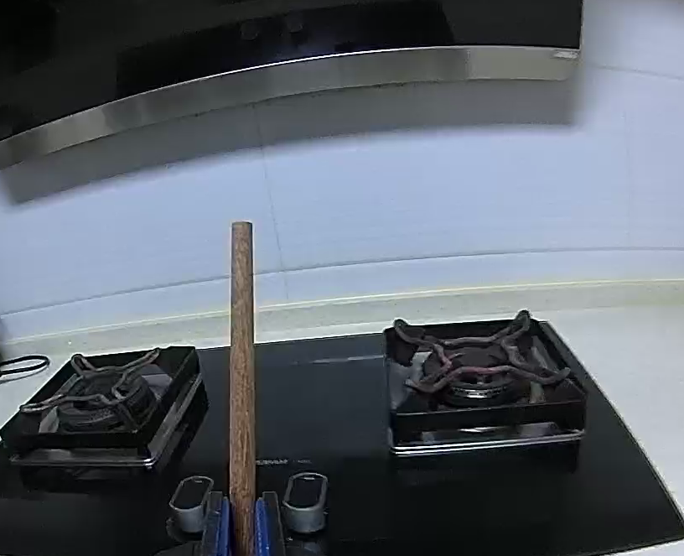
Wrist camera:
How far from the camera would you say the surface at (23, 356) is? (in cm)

about 87 cm

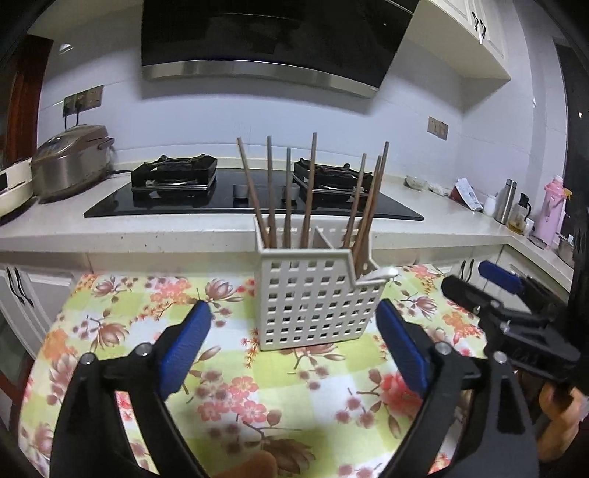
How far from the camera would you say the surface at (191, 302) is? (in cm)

about 32 cm

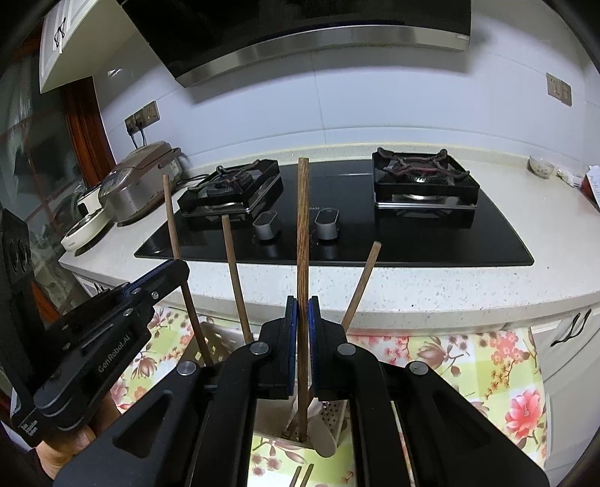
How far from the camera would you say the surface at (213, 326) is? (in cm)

about 21 cm

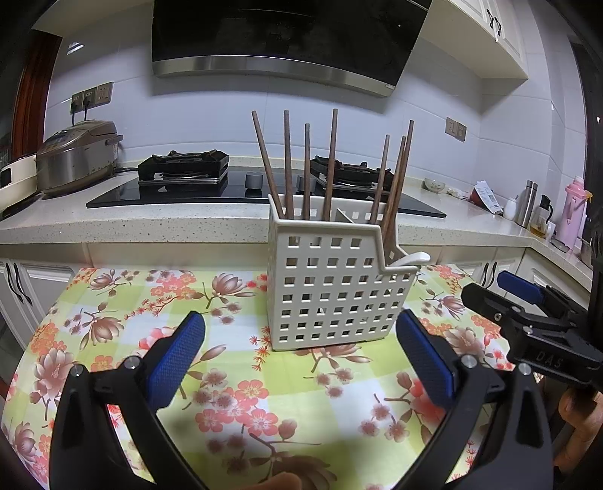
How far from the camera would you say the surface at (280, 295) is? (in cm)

about 20 cm

